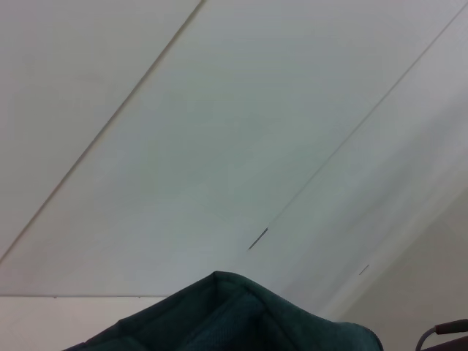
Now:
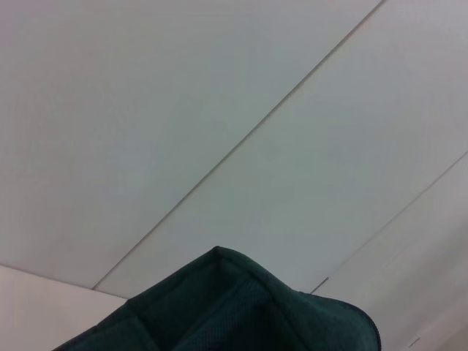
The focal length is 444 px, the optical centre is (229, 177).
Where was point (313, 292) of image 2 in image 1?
[253, 245]
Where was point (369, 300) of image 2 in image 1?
[314, 241]
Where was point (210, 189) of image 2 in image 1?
[101, 158]
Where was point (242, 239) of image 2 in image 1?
[159, 207]
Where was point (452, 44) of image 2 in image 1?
out of view
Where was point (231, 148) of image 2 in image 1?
[117, 104]
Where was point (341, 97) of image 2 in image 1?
[251, 27]
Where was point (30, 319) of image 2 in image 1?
out of view
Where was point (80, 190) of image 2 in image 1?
out of view
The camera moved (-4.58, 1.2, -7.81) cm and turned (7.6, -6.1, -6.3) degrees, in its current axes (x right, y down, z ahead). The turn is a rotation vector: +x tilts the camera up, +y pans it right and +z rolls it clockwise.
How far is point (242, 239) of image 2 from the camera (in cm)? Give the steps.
Match in image 1: (159, 207)
Lens distortion: small
With the camera's turn undone = (159, 207) rotated by (-7.6, 6.1, 6.3) degrees = (200, 261)
Disparity in x = 200 - 242 = -42 px
Pixels from centre = 200 - 229 = -29 px
Depth = (focal length * move right - pixels from centre * move ahead) / disparity = (444 * (-4.58) - (-29) * (-7.81)) / (-42) = (-2033.52 - 226.49) / (-42) = -2260.01 / (-42) = 53.8 cm
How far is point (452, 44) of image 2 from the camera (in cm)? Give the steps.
Match in image 1: out of view, so can't triangulate
Depth: about 49.5 cm
